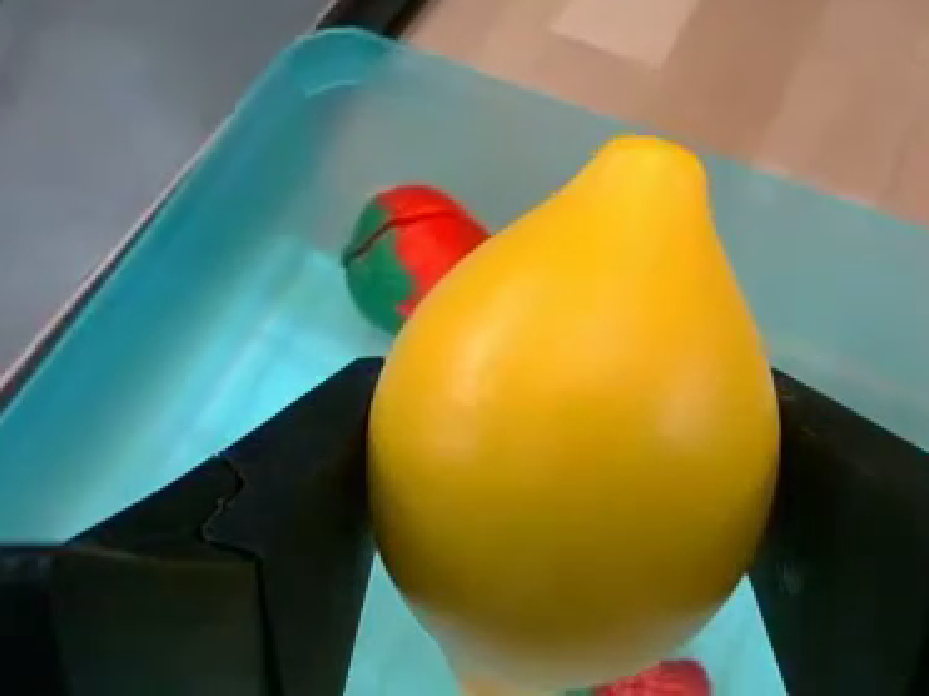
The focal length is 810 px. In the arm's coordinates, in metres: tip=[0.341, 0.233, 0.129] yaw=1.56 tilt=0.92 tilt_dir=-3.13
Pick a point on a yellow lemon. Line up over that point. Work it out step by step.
Yellow lemon: at (574, 419)
Spot straight below the gripper: (558, 395)
Error right in the image ≈ -0.001 m
Error up in the image ≈ -0.016 m
Image right, in the arm's axes = (cos(yaw), sin(yaw)) = (cos(1.56), sin(1.56)) = (0.011, 1.000)
Image up, in the arm's axes = (-sin(yaw), cos(yaw)) = (-1.000, 0.011)
Move = error right · image right + error up · image up = -0.001 · (0.011, 1.000) + (-0.016) · (-1.000, 0.011) = (0.016, -0.001) m
Target = tip + move = (0.341, 0.233) + (0.016, -0.001) = (0.357, 0.232) m
Length of the move = √(0.016² + (-0.001)²) = 0.016 m
Lined up to begin with (within 0.02 m)? 0.016 < 0.02, so yes
